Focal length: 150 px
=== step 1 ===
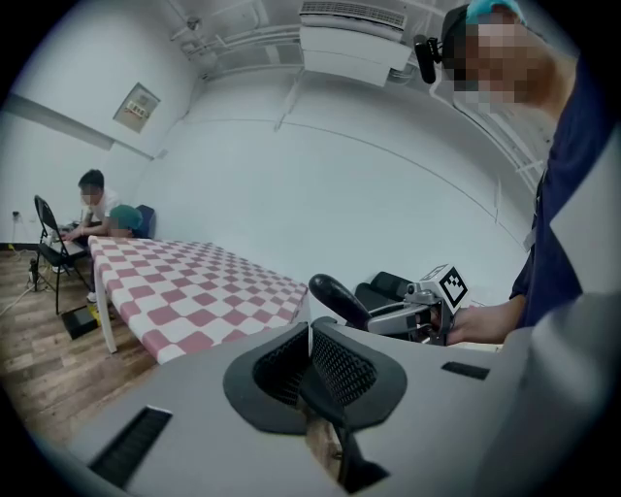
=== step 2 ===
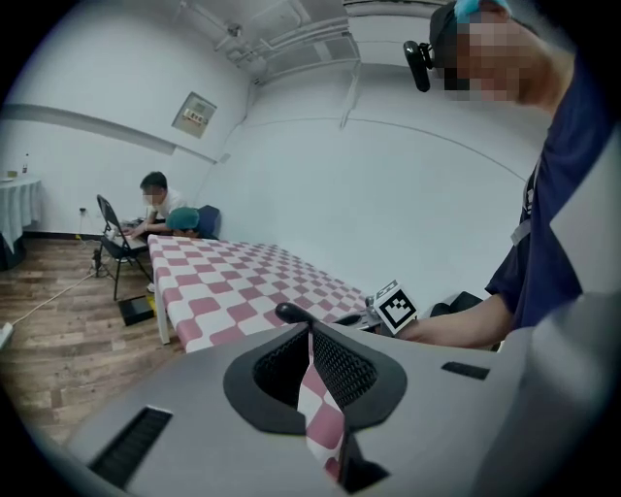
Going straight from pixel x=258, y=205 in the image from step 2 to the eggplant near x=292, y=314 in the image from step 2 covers 1.47 metres.
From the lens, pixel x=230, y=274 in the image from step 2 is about 0.58 metres away.
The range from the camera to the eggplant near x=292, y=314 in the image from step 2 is 0.28 metres.
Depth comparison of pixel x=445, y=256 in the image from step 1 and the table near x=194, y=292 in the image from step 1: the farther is pixel x=445, y=256 in the image from step 1.
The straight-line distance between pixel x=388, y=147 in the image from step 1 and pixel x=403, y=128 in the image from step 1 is 0.34 metres.
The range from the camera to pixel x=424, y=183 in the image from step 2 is 0.81 metres.
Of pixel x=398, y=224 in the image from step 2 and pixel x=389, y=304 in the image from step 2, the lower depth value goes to pixel x=389, y=304 in the image from step 2.
